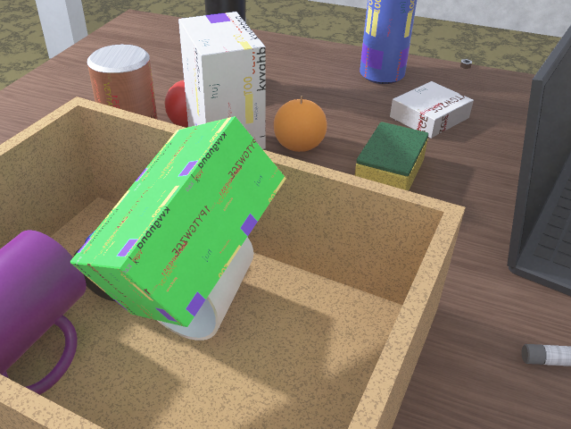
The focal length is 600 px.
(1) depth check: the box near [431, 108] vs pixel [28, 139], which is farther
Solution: The box near [431, 108] is more distant.
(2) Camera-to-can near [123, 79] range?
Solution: About 69.2 centimetres.
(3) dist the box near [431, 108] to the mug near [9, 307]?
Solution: Straight line: 57.3 centimetres.
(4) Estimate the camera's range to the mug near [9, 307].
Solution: About 43.3 centimetres.
